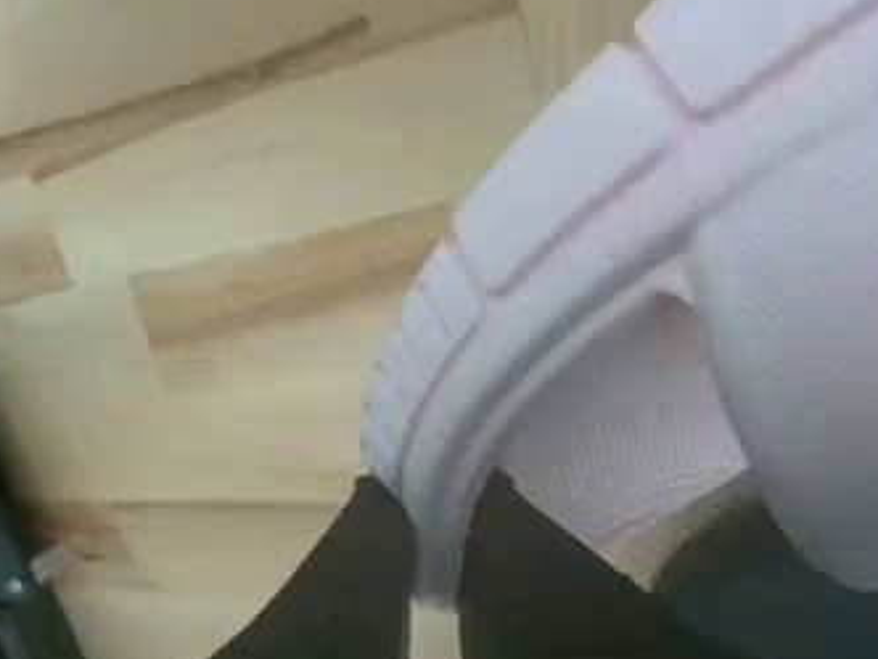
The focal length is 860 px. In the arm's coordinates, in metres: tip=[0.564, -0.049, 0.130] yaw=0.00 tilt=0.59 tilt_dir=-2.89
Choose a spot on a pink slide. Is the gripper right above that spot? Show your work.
Pink slide: pixel (815, 268)
Where the gripper would land: (695, 211)
Error right in the image ≈ 0.035 m
Error up in the image ≈ 0.040 m, ignoring height (the point only appears below the landing spot because of the viewpoint)
Image right, in the arm's axes = (cos(yaw), sin(yaw)) = (cos(0.00), sin(0.00)) = (1.000, 0.000)
Image up, in the arm's axes = (-sin(yaw), cos(yaw)) = (0.000, 1.000)
Move = error right × image right + error up × image up = 0.035 × (1.000, 0.000) + 0.040 × (0.000, 1.000) = (0.035, 0.040) m
Goal = tip + move = (0.564, -0.049) + (0.035, 0.040) = (0.599, -0.009) m
Distance to move = √(0.035² + 0.040²) = 0.053 m
Lined up (within 0.02 m)? 0.053 ≥ 0.02, so no
